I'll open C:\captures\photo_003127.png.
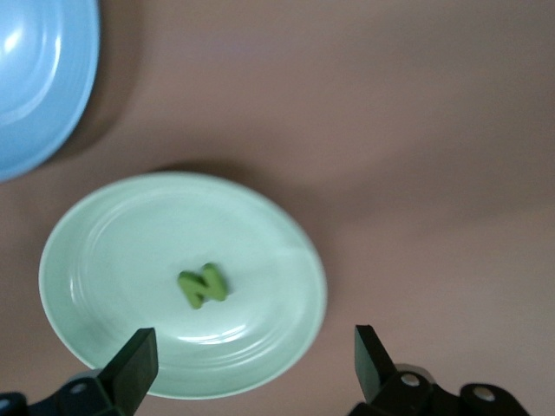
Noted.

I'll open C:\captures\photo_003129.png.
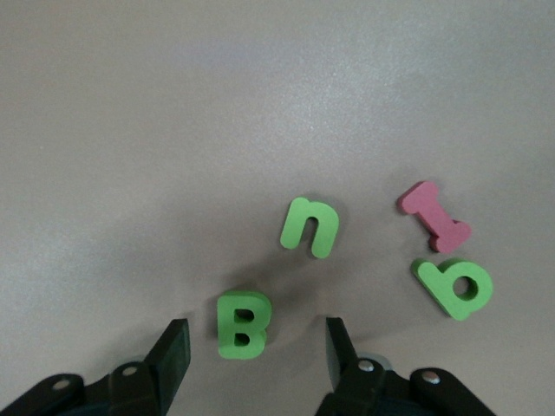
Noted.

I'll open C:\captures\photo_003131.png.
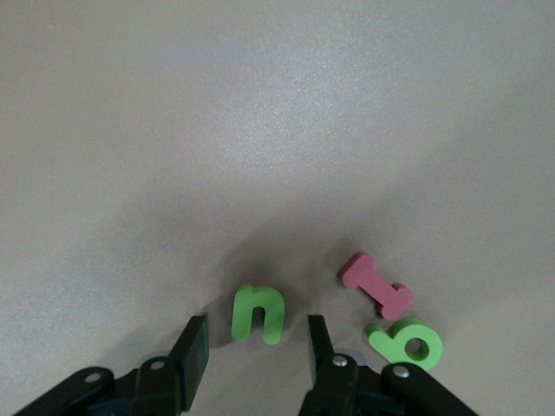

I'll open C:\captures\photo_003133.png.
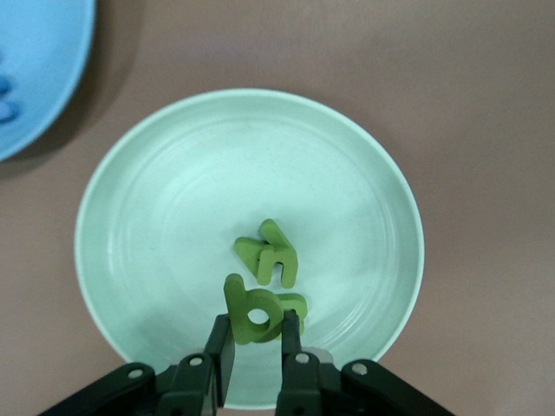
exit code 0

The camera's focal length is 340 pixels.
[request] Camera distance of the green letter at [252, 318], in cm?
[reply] It's roughly 15.4 centimeters from the lens.
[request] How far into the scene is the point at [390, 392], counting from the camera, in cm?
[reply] The depth is 9.6 centimeters.
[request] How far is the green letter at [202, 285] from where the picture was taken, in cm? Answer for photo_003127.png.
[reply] Close to 23.1 centimeters.
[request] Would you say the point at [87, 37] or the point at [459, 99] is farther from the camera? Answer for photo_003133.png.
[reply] I'd go with the point at [459, 99].
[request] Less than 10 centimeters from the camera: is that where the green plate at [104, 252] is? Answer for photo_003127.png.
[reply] No.
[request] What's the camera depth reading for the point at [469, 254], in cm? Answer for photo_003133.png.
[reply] Close to 22.0 centimeters.
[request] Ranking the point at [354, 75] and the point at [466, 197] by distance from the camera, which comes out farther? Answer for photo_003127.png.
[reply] The point at [466, 197].
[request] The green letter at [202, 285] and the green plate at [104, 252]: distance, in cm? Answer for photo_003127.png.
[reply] The distance is about 7.0 centimeters.
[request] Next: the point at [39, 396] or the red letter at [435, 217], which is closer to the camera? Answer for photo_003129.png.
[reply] I'd say the point at [39, 396].
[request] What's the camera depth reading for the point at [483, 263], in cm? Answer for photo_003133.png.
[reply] Roughly 22.1 centimeters from the viewpoint.
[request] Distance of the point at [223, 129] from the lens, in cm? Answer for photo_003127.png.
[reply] It's 20.5 centimeters away.
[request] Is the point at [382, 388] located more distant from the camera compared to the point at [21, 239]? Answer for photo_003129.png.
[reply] No.
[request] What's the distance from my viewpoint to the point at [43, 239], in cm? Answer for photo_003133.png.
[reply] Close to 21.6 centimeters.
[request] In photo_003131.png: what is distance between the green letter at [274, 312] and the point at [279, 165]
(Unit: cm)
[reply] The distance is about 6.5 centimeters.
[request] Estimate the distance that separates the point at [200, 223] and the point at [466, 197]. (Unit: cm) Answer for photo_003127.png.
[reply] Straight line: 18.2 centimeters.
